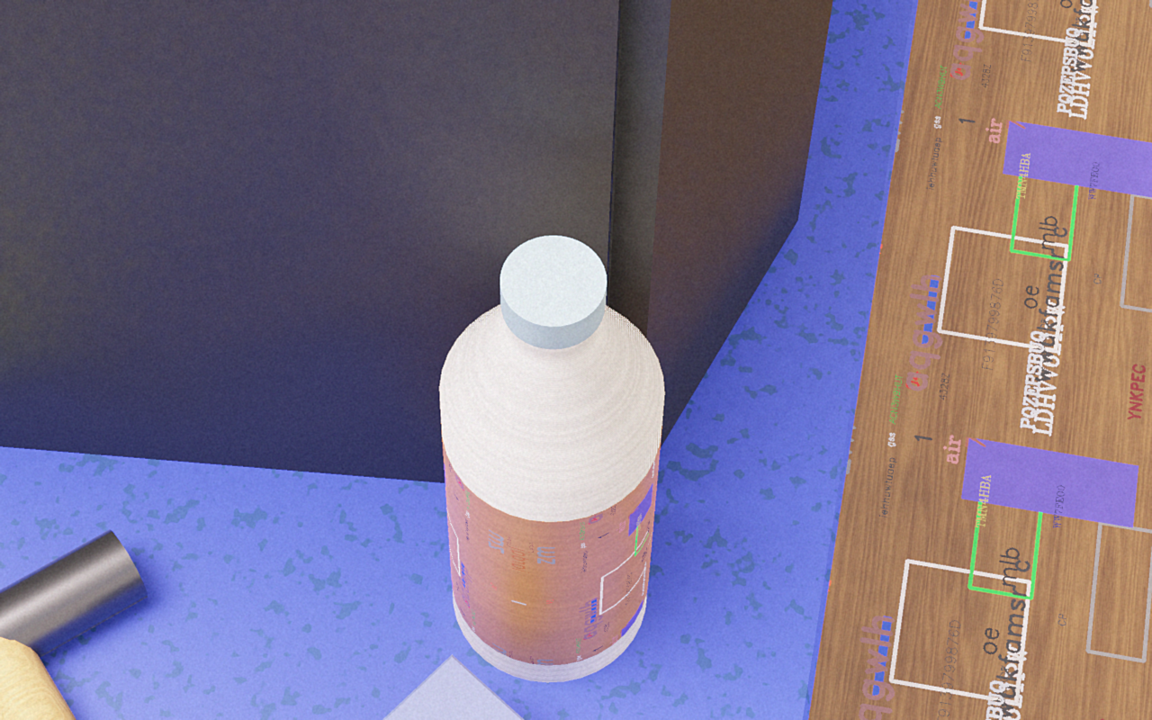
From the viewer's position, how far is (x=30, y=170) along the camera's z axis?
0.79 metres

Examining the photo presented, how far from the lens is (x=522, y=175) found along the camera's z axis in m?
0.77

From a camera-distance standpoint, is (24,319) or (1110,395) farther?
(1110,395)

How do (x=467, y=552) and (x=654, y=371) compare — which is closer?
(x=654, y=371)

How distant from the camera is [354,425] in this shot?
91.7 cm

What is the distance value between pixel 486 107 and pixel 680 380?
0.21 meters

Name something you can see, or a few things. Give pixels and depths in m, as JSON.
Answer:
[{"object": "bottle", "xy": [551, 468], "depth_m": 0.781}]

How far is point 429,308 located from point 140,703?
0.591 ft

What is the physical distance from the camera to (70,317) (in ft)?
2.85

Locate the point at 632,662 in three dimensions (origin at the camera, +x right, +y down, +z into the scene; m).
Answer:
(0.019, 0.105, 0.916)

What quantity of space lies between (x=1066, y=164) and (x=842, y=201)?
959 millimetres

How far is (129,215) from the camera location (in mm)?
810

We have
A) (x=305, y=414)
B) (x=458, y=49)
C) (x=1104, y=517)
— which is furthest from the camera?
(x=1104, y=517)

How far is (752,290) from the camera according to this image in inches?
38.68

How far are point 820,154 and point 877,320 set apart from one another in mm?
852

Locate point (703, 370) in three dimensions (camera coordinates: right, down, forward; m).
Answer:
(0.046, 0.004, 0.964)

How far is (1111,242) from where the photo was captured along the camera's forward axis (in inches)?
74.80

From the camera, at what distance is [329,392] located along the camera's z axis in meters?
0.90
